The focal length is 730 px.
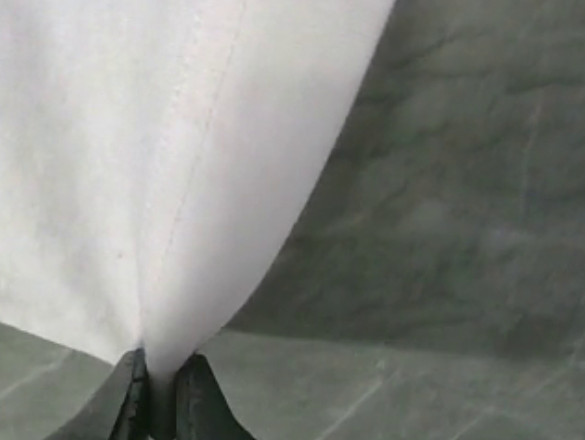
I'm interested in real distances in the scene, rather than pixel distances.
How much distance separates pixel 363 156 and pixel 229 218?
0.026 m

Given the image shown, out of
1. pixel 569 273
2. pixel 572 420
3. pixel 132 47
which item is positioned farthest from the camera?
pixel 572 420

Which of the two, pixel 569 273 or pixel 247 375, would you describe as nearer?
pixel 569 273

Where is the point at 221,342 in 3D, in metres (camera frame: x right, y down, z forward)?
(-0.016, 0.028, 0.162)

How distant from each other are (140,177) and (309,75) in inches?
1.40

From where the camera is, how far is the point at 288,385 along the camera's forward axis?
16.8 centimetres

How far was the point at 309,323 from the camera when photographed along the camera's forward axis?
0.511 feet

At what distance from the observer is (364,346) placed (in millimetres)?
158

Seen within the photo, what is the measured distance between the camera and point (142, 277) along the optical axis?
14.2 centimetres

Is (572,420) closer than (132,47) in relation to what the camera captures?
No

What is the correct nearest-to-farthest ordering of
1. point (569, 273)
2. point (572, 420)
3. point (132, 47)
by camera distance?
point (132, 47)
point (569, 273)
point (572, 420)

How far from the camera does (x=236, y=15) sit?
11.4cm

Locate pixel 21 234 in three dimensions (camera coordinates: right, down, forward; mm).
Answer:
(-53, 3, 139)

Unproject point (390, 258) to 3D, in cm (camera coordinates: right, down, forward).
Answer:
(1.8, 0.8, 14.4)

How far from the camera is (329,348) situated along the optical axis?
6.27 inches

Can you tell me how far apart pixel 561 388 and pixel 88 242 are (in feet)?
0.338

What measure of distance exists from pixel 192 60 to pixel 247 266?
0.041 m

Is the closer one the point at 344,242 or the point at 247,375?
the point at 344,242

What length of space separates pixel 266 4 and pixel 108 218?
0.165ft

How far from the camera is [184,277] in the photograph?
138 millimetres

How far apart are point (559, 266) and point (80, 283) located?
92 millimetres

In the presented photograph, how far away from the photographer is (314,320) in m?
0.155

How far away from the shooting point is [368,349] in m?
0.159
